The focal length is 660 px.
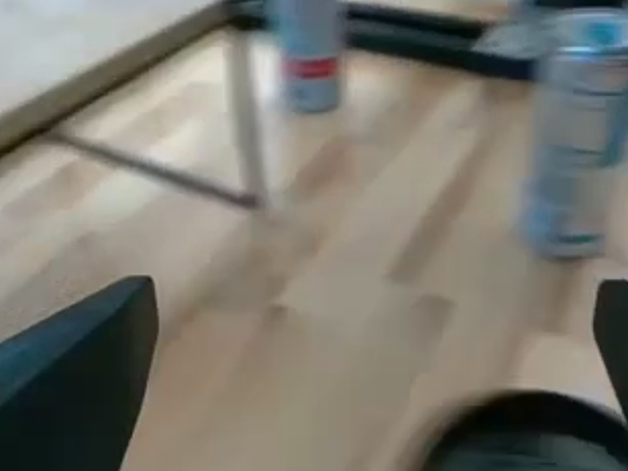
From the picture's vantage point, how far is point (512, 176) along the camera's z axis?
1.508 feet

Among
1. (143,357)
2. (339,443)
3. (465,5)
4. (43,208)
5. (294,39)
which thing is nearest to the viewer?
(143,357)

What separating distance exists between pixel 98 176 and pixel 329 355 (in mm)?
240

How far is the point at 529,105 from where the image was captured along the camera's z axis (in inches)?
21.00

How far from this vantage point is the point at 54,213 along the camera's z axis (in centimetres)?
45.3

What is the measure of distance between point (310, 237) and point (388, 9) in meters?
0.343

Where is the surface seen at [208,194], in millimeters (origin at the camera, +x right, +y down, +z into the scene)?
(-73, -29, 460)

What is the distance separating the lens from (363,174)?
0.471 metres

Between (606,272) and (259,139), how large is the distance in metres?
0.268

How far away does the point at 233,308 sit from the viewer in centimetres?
37.5

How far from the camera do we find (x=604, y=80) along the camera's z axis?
318 mm

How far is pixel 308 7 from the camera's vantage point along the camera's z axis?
48.2 cm

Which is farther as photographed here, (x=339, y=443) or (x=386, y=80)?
(x=386, y=80)

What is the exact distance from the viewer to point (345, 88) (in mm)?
552

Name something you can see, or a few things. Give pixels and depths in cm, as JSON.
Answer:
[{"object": "dark-topped can", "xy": [527, 469], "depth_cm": 28.5}]

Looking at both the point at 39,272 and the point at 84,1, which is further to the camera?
the point at 39,272

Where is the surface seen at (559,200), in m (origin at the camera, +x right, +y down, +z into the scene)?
(0.137, -0.020, 0.367)

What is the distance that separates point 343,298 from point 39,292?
0.179 meters
